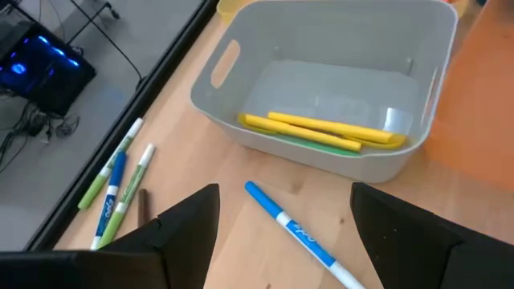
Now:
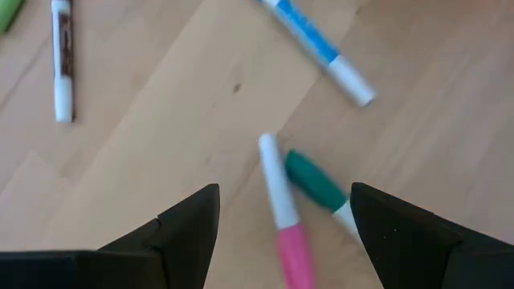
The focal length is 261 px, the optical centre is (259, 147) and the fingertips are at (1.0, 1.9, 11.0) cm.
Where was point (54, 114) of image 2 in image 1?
out of view
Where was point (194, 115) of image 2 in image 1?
out of view
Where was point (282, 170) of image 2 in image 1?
out of view
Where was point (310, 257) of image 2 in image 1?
out of view
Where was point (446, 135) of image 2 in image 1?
out of view
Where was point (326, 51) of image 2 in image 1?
[326, 258]
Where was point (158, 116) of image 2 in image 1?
out of view
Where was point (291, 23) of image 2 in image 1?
[299, 238]
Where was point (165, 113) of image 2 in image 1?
out of view
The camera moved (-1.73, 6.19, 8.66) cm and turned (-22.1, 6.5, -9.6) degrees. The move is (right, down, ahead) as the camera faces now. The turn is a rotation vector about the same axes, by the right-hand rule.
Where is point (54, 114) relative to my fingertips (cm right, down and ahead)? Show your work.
Match in image 1: out of view, so can't triangulate
Depth: about 17.5 cm
Right of the camera: about -13.9 cm
Down from the camera: about -2.2 cm
Offset = (right, down, depth) - fingertips = (-13.9, -2.2, 17.5) - (1.0, 1.9, 11.0) = (-14.9, -4.1, 6.5) cm
If I closed now, would that point be between the fingertips? no
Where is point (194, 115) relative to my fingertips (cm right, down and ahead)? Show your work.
Match in image 1: out of view, so can't triangulate
Depth: about 15.8 cm
Right of the camera = (x - centre x) * depth / focal length = (194 - 259) * 15.8 / 261 = -3.9 cm
Down from the camera = (y - centre y) * depth / focal length = (115 - 147) * 15.8 / 261 = -1.9 cm
Offset = (right, down, depth) - fingertips = (-3.9, -1.9, 15.8) - (1.0, 1.9, 11.0) = (-4.9, -3.8, 4.8) cm
If I closed now, would that point be between the fingertips? no
